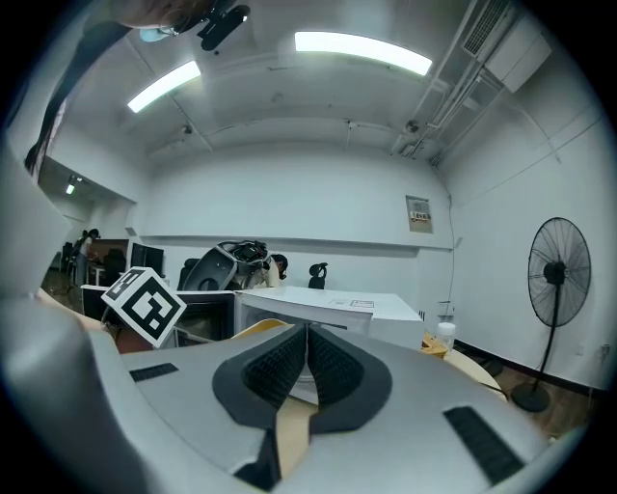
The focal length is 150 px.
Estimate depth: the microwave at (333, 310). A rough figure will do. Answer: 0.24m
What depth would a depth sensor at the camera report for the spot at pixel (354, 118)? A rough figure will do. Answer: 1.51m
the camera and the spot at pixel (316, 252) less than 3m apart? Answer: yes
The spot at pixel (396, 333) vs the spot at pixel (273, 221): is the first one farther from the camera? Answer: no
Not the pixel distance, the real one: how far is the microwave at (333, 310) from the spot at pixel (273, 221)? A rough figure will do. Answer: 1.71m
